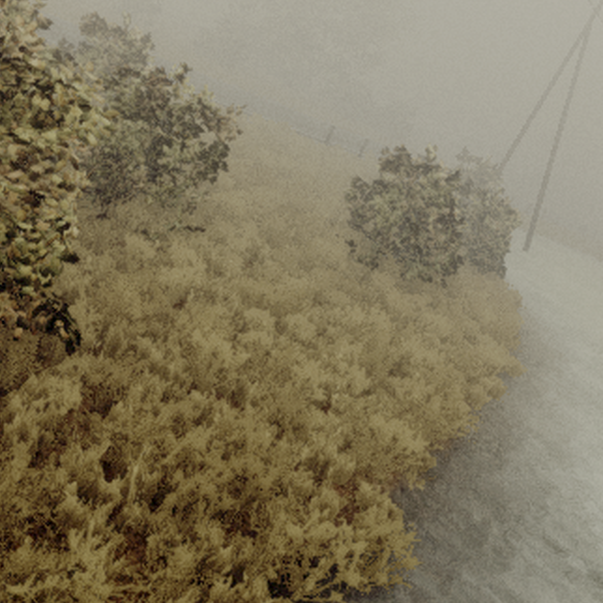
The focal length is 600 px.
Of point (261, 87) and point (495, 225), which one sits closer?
point (495, 225)

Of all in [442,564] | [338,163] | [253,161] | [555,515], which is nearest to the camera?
[442,564]

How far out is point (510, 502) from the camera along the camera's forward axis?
7785 millimetres

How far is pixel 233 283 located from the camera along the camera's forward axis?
879 centimetres

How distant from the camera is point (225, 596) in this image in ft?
15.1

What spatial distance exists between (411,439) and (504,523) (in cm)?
174

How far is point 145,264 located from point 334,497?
4169 mm

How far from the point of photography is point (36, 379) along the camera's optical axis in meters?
5.51

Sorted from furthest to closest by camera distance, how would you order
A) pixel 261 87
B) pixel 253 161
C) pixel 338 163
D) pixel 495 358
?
pixel 261 87 → pixel 338 163 → pixel 253 161 → pixel 495 358

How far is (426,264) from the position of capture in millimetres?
13366

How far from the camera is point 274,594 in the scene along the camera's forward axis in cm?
506

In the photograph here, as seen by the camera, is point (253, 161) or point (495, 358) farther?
point (253, 161)

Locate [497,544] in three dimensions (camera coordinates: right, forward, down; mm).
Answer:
(2191, 6934, 2626)

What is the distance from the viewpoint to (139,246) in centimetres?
824

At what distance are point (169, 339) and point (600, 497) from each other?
22.1 ft

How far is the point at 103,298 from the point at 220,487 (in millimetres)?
2818

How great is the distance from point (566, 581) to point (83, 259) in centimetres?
703

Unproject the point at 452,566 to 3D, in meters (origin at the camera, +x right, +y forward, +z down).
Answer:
(1.52, 6.28, 2.57)

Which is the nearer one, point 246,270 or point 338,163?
point 246,270

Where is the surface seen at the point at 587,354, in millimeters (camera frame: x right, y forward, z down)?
(7725, 15990, 1363)
